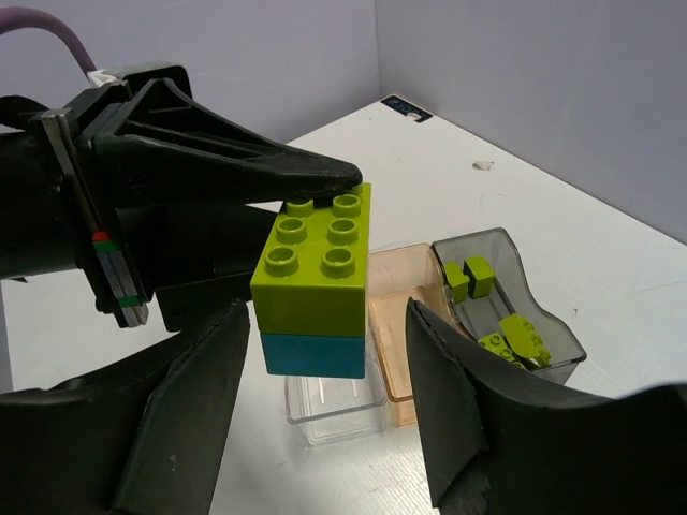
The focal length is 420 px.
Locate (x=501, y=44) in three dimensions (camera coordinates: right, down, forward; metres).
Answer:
(0.210, -0.292, 0.554)

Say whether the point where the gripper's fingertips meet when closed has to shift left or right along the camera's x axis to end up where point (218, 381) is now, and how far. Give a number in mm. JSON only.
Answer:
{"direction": "left", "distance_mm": 27}

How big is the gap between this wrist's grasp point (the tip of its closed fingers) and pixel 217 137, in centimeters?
7.9

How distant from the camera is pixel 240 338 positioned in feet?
0.455

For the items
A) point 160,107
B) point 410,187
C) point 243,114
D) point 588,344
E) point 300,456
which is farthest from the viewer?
point 243,114

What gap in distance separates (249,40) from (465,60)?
12.77 inches

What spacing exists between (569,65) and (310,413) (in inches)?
19.29

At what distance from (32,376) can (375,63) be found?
717 millimetres

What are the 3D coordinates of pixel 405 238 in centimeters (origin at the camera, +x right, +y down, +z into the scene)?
(7.8, -3.2, 53.7)

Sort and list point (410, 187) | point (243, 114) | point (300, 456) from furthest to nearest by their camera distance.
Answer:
1. point (243, 114)
2. point (410, 187)
3. point (300, 456)

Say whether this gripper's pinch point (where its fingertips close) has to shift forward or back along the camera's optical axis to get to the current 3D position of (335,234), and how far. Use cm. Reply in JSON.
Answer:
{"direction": "back", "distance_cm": 2.4}

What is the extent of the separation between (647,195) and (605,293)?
0.144 m

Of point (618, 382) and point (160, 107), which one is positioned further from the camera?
point (618, 382)

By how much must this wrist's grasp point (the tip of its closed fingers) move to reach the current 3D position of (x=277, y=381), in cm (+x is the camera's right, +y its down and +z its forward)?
(-6.1, 10.2, 27.4)

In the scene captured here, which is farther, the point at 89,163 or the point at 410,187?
the point at 410,187

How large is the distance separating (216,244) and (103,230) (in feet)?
0.132

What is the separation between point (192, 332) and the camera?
11.0 cm

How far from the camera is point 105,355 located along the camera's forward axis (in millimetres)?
468

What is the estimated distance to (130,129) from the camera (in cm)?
13.7

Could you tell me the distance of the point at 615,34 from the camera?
43.6 centimetres

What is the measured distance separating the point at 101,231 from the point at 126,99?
7.9cm

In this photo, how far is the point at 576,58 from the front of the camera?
0.480 meters

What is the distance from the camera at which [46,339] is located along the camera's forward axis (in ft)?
1.620

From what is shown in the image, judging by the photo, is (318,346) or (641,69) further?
(641,69)

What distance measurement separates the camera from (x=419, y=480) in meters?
0.346

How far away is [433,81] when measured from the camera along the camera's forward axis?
69.4 cm

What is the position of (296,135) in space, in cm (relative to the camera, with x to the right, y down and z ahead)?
(-8.7, -23.6, 77.4)
